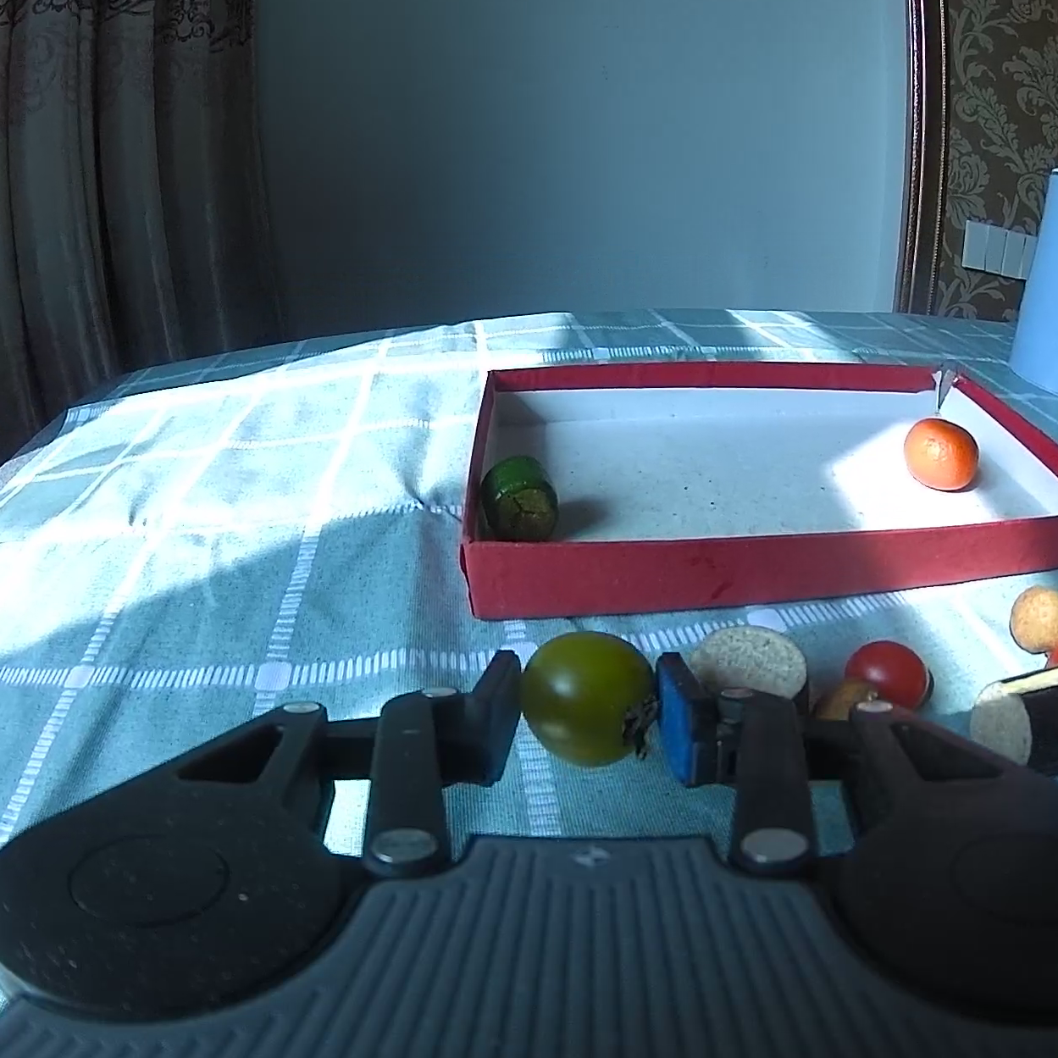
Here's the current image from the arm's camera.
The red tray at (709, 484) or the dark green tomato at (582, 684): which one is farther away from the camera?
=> the red tray
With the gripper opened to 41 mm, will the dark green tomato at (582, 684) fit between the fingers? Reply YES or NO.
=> YES
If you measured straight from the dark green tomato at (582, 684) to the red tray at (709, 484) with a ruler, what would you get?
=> 19.1 cm
